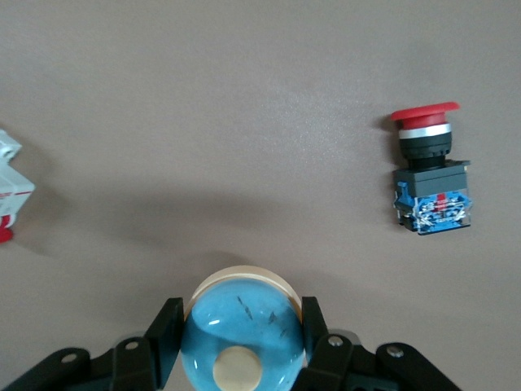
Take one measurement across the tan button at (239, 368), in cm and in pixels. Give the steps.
True size ~ 2.0 cm
Edges: (213, 368), (261, 368)
Apparent size = 261 - 213 = 48 px
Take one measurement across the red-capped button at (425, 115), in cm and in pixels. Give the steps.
True size ~ 1.2 cm
Edges: (424, 106), (427, 126)
Apparent size = sqrt((427 - 424)**2 + (126 - 106)**2) = 20 px
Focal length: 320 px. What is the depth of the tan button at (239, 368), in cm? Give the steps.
Distance = focal length * true size / apparent size = 320 * 2.0 / 48 = 13.3 cm
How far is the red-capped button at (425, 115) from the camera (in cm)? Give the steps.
Distance = focal length * true size / apparent size = 320 * 1.2 / 20 = 19.2 cm
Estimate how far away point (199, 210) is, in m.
0.216
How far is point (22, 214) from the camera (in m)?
0.213
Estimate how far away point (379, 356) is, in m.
0.104
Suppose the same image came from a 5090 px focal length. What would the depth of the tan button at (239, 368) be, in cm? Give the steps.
Distance = focal length * true size / apparent size = 5090 * 2.0 / 48 = 212.1 cm
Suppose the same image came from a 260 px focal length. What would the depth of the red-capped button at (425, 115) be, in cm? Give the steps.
Distance = focal length * true size / apparent size = 260 * 1.2 / 20 = 15.6 cm
